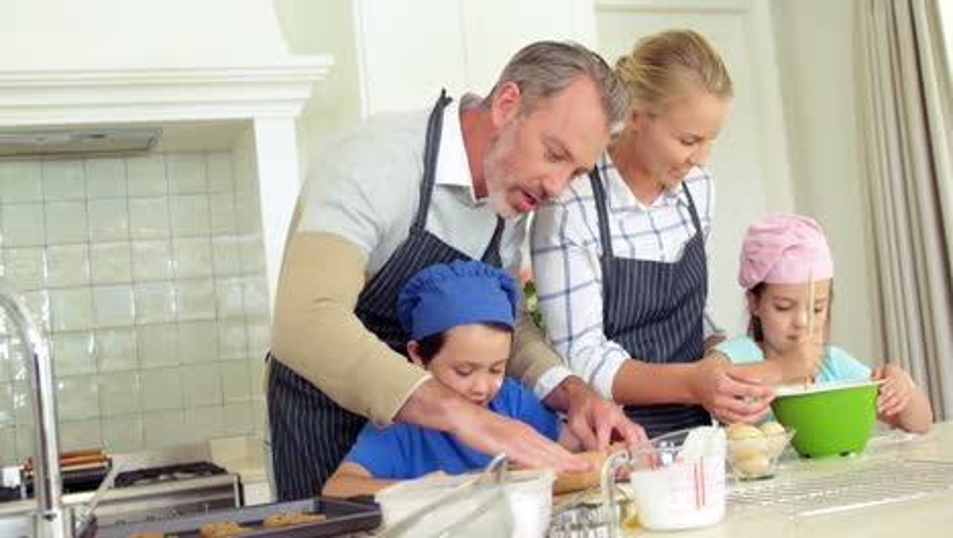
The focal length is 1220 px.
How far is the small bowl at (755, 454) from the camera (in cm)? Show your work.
Edge pixels: (725, 431), (794, 431)
True size ≈ 8.5 cm
Size in the image = 794 - 725 = 69 px
Depth = focal length × true size / size in the image = 1220 × 8.5 / 69 = 150.3 cm
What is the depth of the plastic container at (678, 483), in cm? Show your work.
Edge pixels: (690, 430), (690, 529)
True size ≈ 10.3 cm
Size in the image = 529 - 430 = 99 px
Depth = focal length × true size / size in the image = 1220 × 10.3 / 99 = 126.9 cm
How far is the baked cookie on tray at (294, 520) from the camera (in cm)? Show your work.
Edge pixels: (261, 524), (326, 516)
True size ≈ 7.0 cm
Size in the image = √((326 - 261)² + (524 - 516)²) = 65 px
Depth = focal length × true size / size in the image = 1220 × 7.0 / 65 = 131.4 cm
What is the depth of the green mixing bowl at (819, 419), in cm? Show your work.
Edge pixels: (773, 414), (877, 414)
True size ≈ 15.0 cm
Size in the image = 877 - 773 = 104 px
Depth = focal length × true size / size in the image = 1220 × 15.0 / 104 = 176.0 cm
